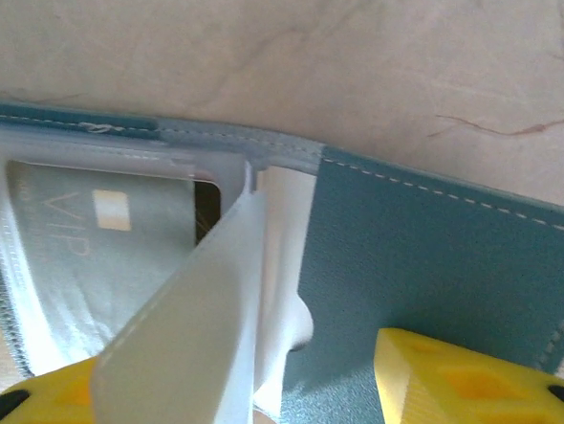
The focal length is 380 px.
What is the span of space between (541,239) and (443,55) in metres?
0.044

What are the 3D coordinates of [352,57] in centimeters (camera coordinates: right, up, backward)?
(1.6, 3.5, -8.4)

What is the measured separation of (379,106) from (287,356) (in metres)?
0.076

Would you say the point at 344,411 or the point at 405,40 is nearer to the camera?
the point at 405,40

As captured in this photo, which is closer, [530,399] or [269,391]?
[530,399]

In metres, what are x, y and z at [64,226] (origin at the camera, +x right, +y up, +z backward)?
(-0.058, -0.004, -0.099)

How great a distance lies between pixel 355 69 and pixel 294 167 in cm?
2.6

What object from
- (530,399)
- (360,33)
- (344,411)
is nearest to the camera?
(530,399)

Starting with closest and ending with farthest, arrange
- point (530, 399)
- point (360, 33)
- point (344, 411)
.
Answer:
point (530, 399)
point (360, 33)
point (344, 411)

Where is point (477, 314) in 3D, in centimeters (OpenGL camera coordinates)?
(4.2, -2.2, -8.2)

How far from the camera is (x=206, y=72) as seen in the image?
88 millimetres

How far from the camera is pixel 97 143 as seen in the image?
89 mm

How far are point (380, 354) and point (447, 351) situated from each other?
0.66 inches

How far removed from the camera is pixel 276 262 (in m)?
0.102

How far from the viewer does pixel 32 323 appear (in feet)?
0.387

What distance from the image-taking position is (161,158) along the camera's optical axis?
8.9 cm

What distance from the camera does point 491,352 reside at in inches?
3.31

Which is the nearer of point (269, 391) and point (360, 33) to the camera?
point (360, 33)

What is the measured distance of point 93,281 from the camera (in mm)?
106

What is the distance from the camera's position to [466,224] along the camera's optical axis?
0.252 feet

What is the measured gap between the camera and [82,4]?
83 millimetres

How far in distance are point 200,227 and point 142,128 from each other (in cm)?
2.8

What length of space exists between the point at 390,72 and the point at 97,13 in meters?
0.068
